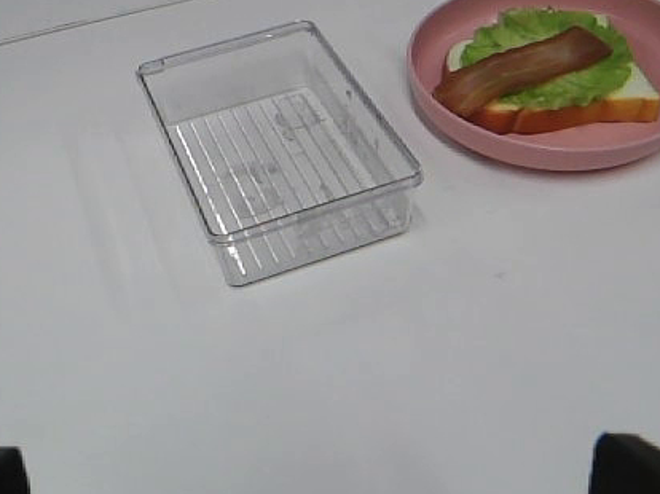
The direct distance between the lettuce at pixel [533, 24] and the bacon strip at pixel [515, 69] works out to 6.4 cm.
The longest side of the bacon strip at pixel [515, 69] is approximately 12.3 cm.
